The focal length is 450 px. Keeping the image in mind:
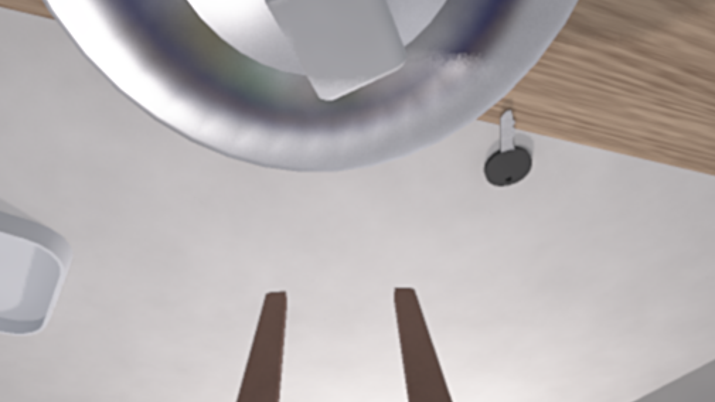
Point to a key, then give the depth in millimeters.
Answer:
(507, 157), 240 millimeters

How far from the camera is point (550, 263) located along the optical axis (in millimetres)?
312

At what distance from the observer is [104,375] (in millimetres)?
367

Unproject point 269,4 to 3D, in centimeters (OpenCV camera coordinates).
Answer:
(-3.1, -6.9, 16.1)

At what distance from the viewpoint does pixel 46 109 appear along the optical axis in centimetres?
20.3

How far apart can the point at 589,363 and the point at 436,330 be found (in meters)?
0.173

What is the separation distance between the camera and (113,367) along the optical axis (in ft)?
1.177

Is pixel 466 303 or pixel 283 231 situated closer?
pixel 283 231

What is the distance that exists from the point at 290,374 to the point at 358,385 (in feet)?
0.226

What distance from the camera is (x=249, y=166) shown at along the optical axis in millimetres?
234

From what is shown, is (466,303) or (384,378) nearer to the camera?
(466,303)

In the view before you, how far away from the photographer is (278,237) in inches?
10.68

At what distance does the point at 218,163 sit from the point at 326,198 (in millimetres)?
62

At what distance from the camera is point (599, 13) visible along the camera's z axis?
0.643 feet

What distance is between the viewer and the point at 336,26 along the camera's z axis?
0.166 m

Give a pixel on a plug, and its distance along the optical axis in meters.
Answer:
(336,26), 0.166 meters

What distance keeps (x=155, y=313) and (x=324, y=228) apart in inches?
5.81

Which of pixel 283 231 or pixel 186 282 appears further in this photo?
pixel 186 282

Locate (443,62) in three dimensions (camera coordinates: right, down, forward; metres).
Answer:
(0.036, -0.058, 0.194)
